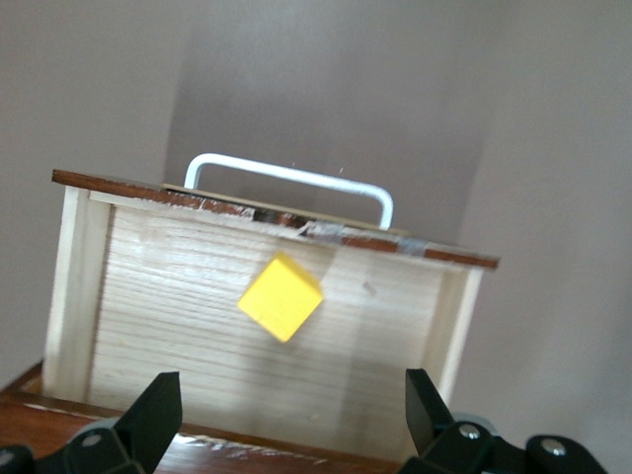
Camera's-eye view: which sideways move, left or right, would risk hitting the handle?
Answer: Right
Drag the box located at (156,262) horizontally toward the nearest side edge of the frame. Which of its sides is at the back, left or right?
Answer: Right
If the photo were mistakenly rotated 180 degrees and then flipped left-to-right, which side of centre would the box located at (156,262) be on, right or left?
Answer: Left
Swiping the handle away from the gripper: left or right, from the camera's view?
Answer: Right
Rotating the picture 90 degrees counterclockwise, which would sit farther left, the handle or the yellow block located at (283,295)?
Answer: The handle
